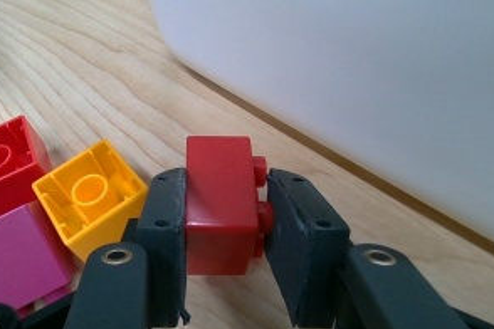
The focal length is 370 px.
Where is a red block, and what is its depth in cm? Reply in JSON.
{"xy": [229, 217], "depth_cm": 9.1}
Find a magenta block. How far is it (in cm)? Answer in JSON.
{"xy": [5, 264], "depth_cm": 11.3}
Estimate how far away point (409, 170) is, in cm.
11.0
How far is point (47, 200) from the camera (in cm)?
12.5
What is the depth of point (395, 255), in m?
0.07
